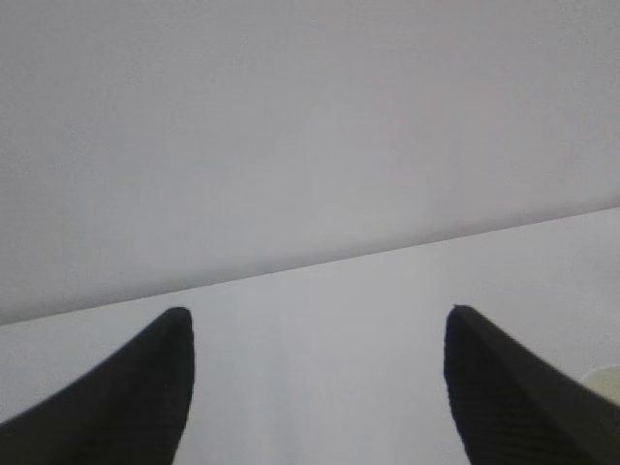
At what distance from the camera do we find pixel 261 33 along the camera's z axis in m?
0.404

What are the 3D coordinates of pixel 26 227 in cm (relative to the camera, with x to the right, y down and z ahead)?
(-29.0, 1.1, 49.3)

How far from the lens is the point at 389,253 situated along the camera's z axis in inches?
23.48

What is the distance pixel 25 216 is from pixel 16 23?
199mm

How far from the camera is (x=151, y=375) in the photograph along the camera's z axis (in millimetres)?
92

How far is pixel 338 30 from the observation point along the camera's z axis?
16.33 inches

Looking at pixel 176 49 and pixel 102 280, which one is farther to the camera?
pixel 102 280

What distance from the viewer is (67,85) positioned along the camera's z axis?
1.328ft

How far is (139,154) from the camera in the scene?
462 mm

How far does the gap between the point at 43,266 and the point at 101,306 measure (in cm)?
7.9

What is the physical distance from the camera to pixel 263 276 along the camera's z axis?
58.4 cm

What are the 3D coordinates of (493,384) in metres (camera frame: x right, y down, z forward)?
(0.035, 0.032, 0.092)

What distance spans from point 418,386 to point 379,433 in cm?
6.1

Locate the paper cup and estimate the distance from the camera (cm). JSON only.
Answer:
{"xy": [606, 383], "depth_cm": 32.5}

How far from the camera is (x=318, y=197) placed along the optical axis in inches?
21.20

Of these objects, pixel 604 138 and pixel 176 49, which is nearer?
pixel 176 49

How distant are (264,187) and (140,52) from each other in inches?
7.18
